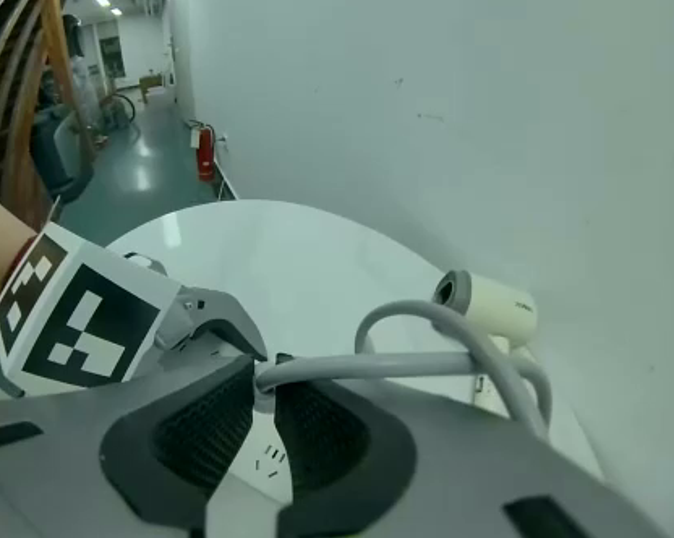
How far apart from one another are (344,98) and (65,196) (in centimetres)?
208.2

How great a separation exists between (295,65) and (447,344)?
69.6cm

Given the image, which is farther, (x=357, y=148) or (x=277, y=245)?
(x=357, y=148)

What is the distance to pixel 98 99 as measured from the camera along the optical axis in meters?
1.495

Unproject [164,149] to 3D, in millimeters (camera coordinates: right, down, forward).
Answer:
(-1642, -1153, 1782)

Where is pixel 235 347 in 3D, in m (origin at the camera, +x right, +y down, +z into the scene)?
(-0.091, 0.077, 0.213)

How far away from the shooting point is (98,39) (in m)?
1.443

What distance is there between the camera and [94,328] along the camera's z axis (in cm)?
6.9

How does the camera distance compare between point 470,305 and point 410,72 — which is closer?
point 470,305

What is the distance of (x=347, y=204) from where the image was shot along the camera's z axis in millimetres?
558

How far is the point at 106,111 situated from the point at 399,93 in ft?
11.382

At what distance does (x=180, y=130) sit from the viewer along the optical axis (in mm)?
2117

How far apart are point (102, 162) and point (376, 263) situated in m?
2.664

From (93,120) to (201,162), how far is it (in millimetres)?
1734

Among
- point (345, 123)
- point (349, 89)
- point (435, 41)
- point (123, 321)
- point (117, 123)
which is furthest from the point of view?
point (117, 123)

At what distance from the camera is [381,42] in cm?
31.7

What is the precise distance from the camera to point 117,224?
3.690 ft

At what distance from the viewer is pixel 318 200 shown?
0.648 m

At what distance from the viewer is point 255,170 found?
990 millimetres

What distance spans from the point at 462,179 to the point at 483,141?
0.193 ft

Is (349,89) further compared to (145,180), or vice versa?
(145,180)

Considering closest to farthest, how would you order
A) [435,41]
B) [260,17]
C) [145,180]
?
[435,41] < [260,17] < [145,180]

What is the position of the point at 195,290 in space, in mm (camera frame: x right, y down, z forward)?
(-98, 18, 152)
